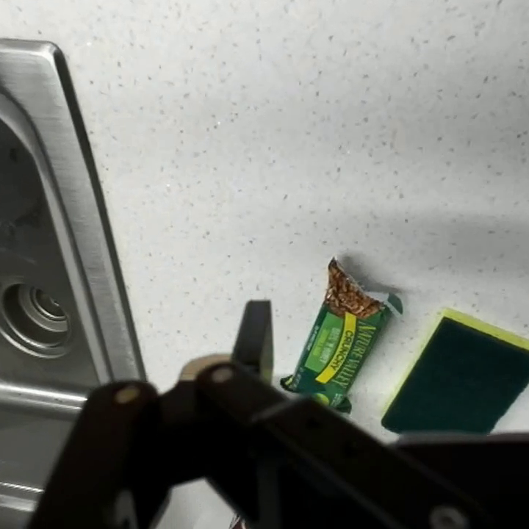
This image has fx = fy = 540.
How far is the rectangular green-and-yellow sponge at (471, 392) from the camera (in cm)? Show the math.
Physical span ≈ 7.1 cm
Edge pixels: (416, 360), (504, 411)
Span in the image = √((504 - 416)² + (411 - 360)²) = 102 px
Depth = focal length · physical span / span in the image = 540 · 7.1 / 102 = 37.6 cm
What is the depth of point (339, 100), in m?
0.307
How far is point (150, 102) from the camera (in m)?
0.331
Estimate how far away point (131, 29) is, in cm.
31.2
